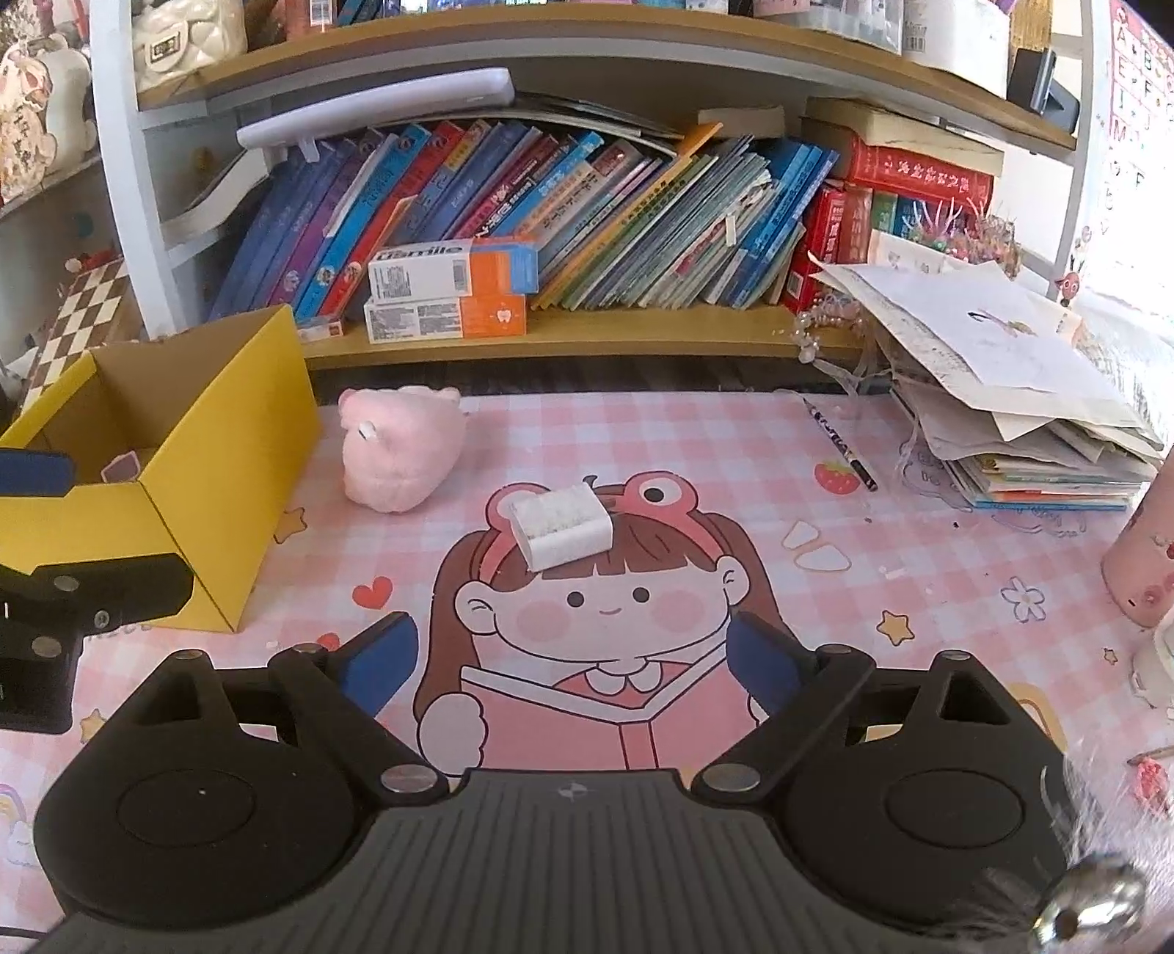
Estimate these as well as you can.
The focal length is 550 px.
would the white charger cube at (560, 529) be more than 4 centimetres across Yes.
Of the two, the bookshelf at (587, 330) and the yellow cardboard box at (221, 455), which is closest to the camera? yellow cardboard box
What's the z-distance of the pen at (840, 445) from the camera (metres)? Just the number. 0.405
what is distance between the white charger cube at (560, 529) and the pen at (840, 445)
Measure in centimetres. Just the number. 25.2
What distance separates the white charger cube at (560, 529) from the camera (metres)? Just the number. 0.307
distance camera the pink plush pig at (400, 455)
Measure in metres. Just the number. 0.315
